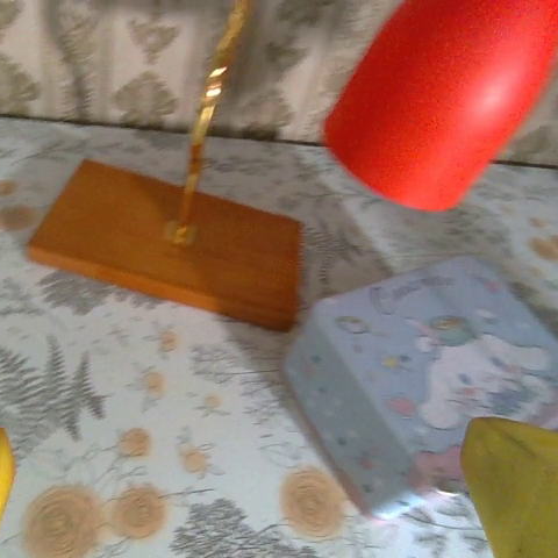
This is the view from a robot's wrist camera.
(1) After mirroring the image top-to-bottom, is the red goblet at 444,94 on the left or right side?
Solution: right
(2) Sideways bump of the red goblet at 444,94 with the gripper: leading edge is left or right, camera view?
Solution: right
